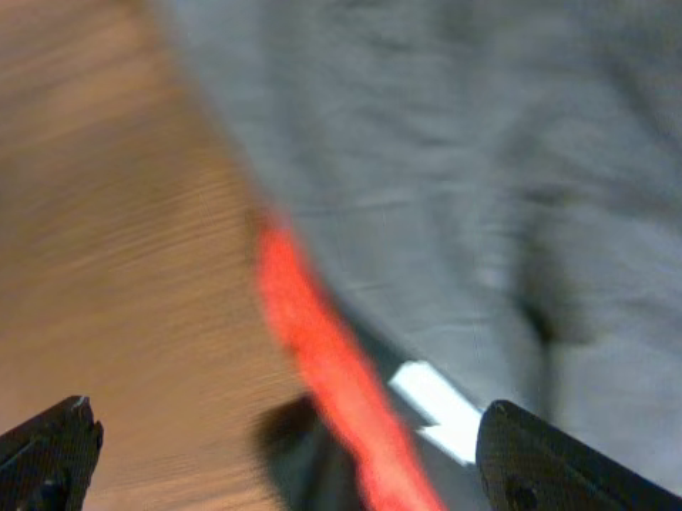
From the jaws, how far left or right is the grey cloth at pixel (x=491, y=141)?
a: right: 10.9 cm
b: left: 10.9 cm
a: right: 10.9 cm
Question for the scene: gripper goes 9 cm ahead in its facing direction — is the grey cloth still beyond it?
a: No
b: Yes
b: Yes
